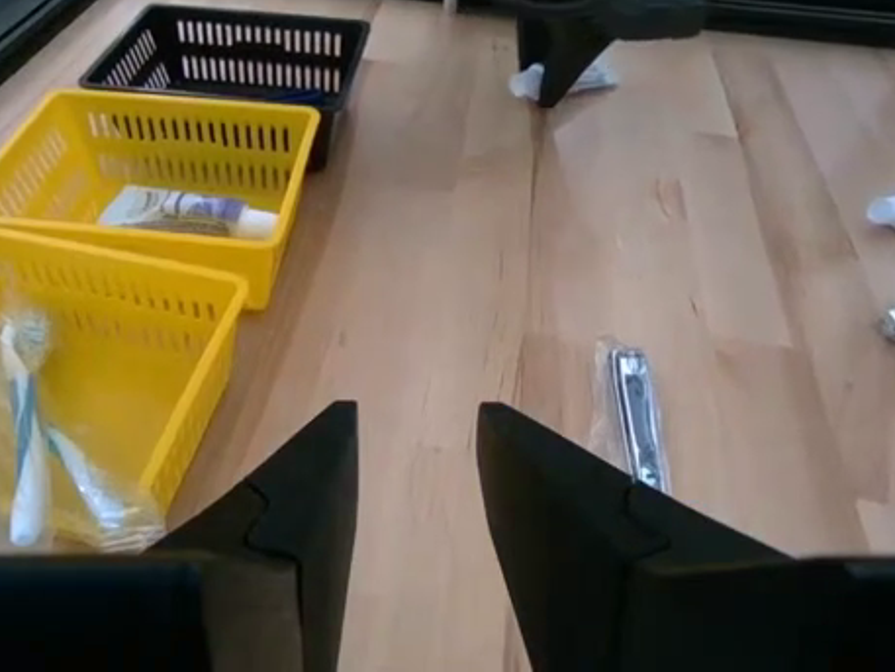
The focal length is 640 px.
**Would the gripper still be short of the yellow slotted plastic bin at (98, 142) after advancing 20 in in the direction it points?**
No.

**Would the gripper still be short of the bagged toothbrush at (87, 504) after advancing 4 in in the direction it points?**
No.

**Determine whether the gripper is lined up with the bagged toothbrush at (87, 504) to a tolerance of 2 in.**
No.

